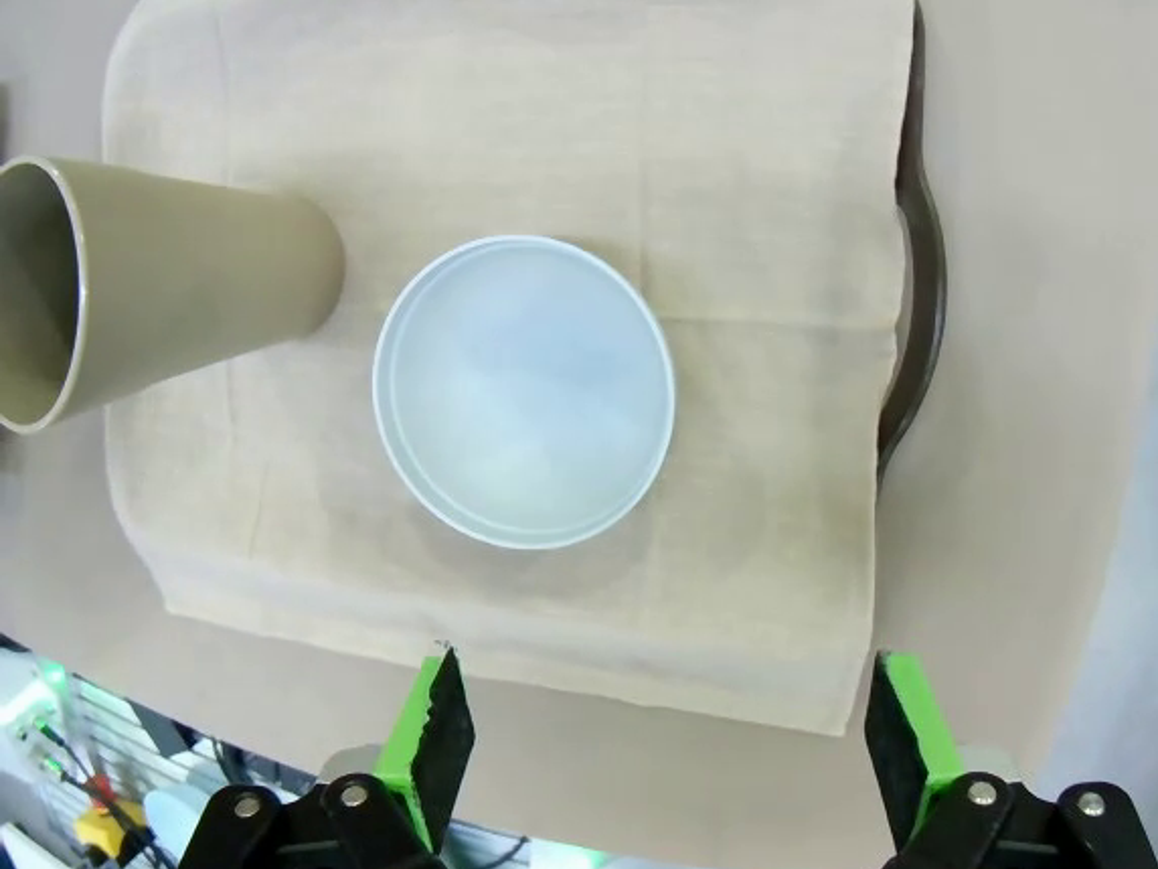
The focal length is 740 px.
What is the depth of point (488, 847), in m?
0.578
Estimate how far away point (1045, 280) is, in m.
0.269
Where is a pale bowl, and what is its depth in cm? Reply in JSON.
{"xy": [523, 389], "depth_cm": 29.6}
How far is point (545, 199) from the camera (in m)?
0.286
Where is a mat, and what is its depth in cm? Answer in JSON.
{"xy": [610, 124], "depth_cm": 27.4}
